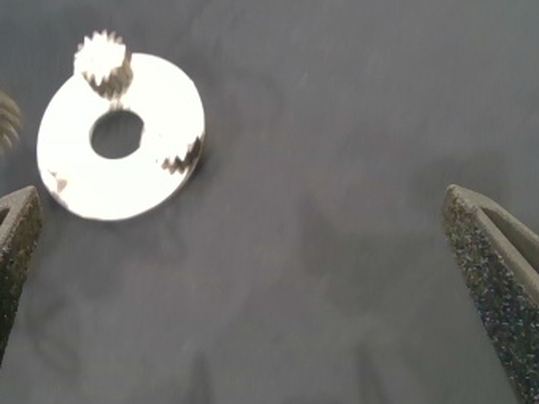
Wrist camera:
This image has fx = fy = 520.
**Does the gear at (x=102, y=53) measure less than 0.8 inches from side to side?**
no

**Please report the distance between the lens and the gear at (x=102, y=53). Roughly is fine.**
Maybe 16 inches.

